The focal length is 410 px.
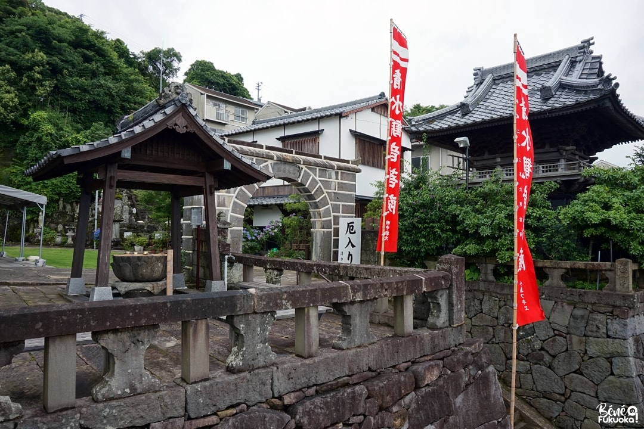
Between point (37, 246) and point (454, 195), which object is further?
point (37, 246)

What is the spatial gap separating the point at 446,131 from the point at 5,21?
31.5 meters

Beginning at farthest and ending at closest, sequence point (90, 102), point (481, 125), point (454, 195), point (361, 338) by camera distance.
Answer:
point (90, 102) > point (481, 125) > point (454, 195) > point (361, 338)

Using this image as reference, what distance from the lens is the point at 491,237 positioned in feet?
34.0

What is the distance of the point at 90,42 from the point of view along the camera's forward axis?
30672mm

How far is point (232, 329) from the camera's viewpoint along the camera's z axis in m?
3.66

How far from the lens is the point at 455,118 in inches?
626

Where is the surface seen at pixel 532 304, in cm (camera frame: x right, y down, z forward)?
(381, 164, 743)

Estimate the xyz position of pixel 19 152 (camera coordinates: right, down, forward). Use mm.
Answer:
(-19803, -4039, 26797)

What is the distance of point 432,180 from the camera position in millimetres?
12312

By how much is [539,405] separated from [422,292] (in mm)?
6780

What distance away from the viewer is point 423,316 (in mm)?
6242

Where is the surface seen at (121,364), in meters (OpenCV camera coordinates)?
(-1.48, 1.11, 3.02)

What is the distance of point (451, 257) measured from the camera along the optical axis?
5.68m

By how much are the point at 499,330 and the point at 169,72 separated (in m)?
42.4

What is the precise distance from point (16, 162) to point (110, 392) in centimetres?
3058

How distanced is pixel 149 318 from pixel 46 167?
4723 mm

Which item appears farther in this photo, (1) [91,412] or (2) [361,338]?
(2) [361,338]

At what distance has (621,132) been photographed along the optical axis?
15.1 meters

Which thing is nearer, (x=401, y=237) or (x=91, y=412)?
(x=91, y=412)

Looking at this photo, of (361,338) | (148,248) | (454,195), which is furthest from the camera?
(148,248)

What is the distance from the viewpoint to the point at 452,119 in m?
15.9

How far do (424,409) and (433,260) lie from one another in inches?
281
